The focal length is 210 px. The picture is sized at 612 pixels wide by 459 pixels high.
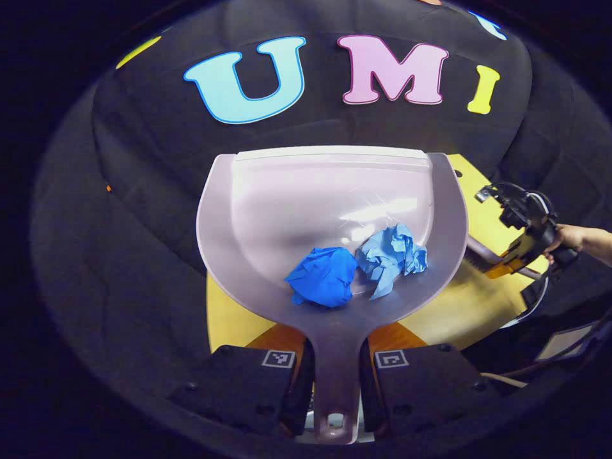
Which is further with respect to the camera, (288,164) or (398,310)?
(288,164)

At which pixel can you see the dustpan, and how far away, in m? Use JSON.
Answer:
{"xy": [333, 217], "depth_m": 0.159}

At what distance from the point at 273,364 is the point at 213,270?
79 mm

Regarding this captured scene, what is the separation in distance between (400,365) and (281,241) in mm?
127

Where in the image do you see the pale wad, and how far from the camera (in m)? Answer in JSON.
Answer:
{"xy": [391, 258], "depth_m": 0.139}

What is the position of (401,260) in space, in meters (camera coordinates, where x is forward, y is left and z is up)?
(0.136, -0.070, -0.026)

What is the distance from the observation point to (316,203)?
0.161 metres

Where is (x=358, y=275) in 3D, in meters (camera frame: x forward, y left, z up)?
(0.147, -0.039, -0.040)

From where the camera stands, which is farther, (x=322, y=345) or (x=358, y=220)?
(x=358, y=220)

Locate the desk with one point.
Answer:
(226, 319)

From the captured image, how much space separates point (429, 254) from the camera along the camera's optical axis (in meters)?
0.133

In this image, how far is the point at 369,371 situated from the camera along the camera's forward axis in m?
0.064

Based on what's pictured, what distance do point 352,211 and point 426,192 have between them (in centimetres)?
6.8

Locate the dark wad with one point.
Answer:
(320,286)

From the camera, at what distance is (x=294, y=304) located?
0.437 feet

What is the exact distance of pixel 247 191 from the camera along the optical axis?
0.167m

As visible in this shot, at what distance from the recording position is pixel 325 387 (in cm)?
7.6

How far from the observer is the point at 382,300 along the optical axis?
0.124 metres

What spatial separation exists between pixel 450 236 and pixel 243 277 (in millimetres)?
153

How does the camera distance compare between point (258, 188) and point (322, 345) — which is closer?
point (322, 345)

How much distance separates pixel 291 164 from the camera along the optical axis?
0.528ft
